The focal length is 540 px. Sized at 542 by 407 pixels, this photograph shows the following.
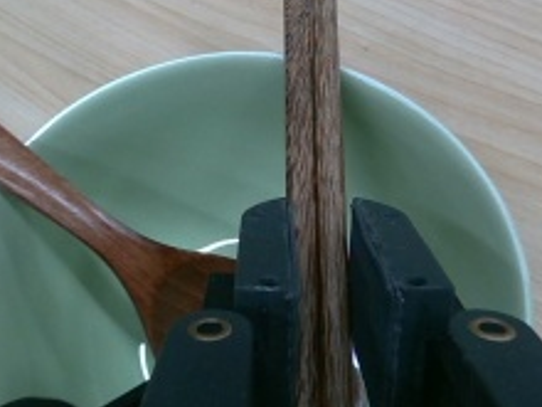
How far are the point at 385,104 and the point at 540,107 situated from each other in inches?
4.53

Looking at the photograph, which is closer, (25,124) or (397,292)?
(397,292)

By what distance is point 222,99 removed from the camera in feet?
0.479

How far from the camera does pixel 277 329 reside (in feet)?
0.248

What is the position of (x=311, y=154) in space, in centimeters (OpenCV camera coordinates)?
(0.8, -0.9, 10.1)

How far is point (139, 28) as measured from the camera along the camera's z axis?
239mm

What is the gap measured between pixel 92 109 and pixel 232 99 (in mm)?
37

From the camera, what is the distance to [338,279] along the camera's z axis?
0.301 ft

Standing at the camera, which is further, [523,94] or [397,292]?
[523,94]

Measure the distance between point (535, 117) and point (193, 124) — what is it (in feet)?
0.469

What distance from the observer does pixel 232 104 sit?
0.484 feet

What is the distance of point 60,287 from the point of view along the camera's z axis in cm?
14.2

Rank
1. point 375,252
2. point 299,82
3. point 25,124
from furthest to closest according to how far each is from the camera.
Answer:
point 25,124
point 299,82
point 375,252

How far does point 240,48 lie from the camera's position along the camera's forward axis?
0.232 m

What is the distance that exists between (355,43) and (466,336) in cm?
18.7

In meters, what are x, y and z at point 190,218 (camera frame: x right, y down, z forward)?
(-0.025, 0.005, 0.169)

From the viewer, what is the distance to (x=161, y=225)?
0.166 m

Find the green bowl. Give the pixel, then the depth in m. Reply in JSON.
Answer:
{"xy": [444, 173], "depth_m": 0.128}
